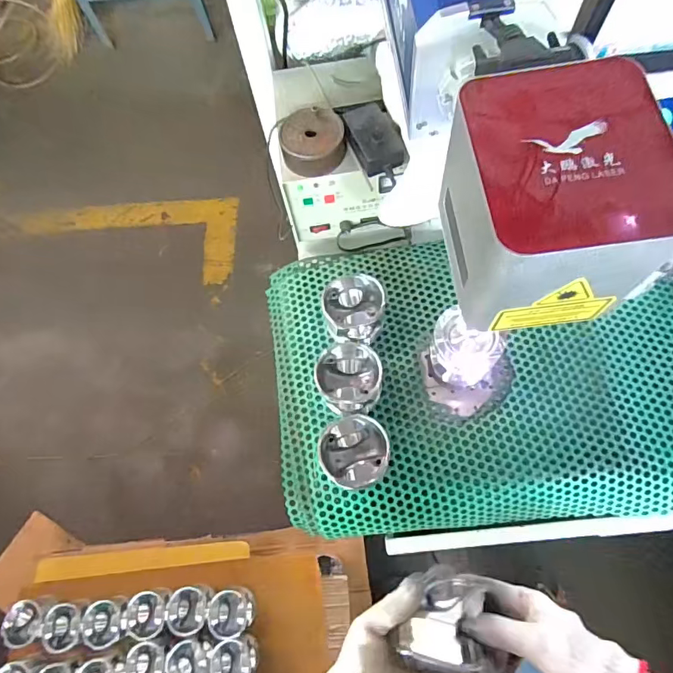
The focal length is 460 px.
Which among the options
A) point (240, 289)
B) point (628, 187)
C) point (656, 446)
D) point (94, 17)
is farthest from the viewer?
point (94, 17)

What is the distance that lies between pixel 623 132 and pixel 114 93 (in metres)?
2.175

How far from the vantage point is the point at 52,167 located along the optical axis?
75.36 inches

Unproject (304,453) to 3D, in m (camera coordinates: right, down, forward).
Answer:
(-0.040, 0.147, 0.573)

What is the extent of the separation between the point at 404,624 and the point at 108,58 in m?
2.248

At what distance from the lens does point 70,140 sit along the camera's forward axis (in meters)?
1.914

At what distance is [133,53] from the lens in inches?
73.40

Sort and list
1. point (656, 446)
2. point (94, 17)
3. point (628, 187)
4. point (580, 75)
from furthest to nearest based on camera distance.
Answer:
point (94, 17)
point (656, 446)
point (580, 75)
point (628, 187)

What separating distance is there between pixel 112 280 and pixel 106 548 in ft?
2.726

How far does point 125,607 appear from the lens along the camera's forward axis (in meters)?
0.881

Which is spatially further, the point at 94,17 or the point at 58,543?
the point at 94,17

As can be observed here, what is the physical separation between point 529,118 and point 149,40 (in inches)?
82.88

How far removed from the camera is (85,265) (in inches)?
58.65

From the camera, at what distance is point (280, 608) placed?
90.8cm

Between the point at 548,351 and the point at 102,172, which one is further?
the point at 102,172

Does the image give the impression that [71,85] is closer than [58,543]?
No

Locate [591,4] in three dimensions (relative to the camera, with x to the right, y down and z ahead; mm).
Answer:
(247, -321, 440)

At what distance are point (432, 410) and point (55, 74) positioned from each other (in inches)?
83.94

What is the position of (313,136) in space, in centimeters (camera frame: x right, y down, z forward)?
(-2.8, -24.6, 55.8)

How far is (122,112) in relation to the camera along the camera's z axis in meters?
1.918

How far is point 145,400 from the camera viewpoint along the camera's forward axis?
4.656 ft

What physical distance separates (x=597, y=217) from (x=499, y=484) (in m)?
0.409

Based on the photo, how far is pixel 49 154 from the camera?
1903 mm
